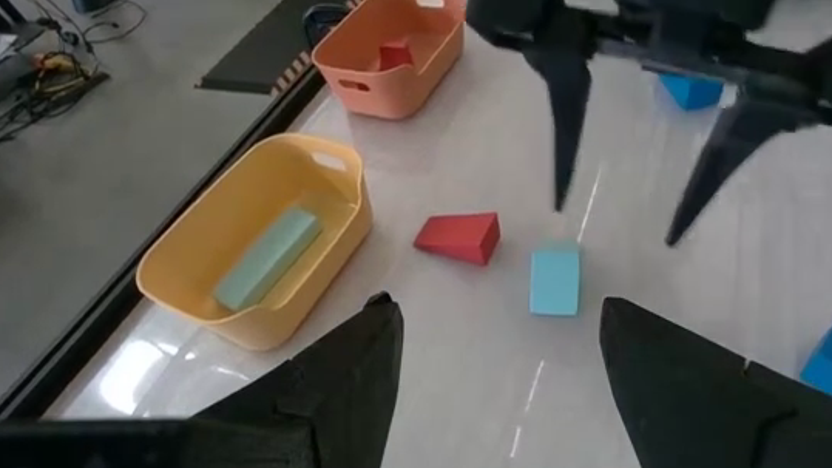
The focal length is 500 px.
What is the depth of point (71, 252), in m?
1.69
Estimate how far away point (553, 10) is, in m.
0.22
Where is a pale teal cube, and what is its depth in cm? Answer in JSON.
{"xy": [554, 281], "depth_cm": 31.2}
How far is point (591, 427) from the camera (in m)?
0.27
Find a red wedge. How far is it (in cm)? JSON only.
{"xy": [460, 237], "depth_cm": 34.5}
